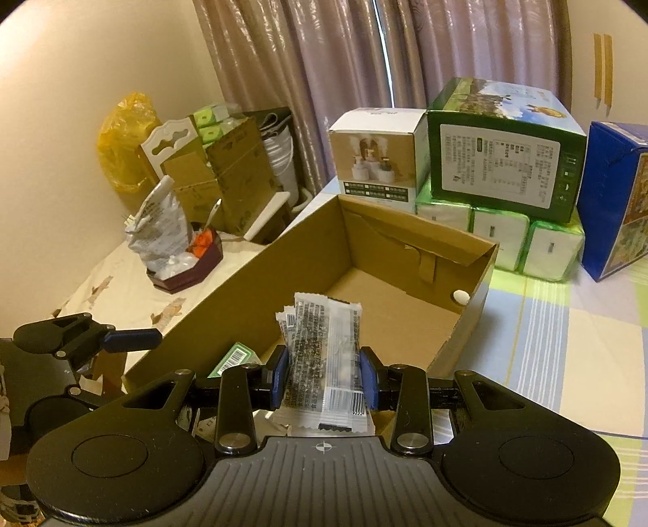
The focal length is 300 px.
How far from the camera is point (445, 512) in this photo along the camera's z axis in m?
0.036

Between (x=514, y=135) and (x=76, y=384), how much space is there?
0.447m

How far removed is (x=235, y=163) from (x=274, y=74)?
68.8 cm

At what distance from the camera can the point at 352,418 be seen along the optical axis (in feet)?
0.386

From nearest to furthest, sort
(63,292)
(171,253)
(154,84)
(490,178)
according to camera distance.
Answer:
1. (490,178)
2. (171,253)
3. (63,292)
4. (154,84)

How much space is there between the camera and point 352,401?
121mm

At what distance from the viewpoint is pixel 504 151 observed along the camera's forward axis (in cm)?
28.5

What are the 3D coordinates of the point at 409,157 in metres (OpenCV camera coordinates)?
(0.121, -0.172, 0.388)

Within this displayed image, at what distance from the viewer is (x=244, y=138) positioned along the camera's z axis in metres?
1.145

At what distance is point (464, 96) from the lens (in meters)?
0.333

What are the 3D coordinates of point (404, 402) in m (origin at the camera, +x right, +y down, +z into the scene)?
(0.021, 0.032, 0.073)

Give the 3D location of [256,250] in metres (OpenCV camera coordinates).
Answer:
(-0.229, -0.100, 1.012)

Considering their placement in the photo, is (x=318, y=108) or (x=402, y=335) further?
(x=318, y=108)

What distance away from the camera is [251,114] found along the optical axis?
1483mm

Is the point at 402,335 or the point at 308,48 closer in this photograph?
the point at 402,335

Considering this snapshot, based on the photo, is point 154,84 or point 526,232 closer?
point 526,232

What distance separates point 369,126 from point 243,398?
16.72 inches

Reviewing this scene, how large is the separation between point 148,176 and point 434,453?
4.820ft

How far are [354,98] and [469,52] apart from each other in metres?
0.624

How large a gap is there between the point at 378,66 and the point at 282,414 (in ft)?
4.695

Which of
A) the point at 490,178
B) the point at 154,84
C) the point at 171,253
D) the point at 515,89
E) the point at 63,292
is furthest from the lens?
the point at 154,84

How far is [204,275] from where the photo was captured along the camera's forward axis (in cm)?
98.5

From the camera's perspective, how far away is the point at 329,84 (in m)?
1.276
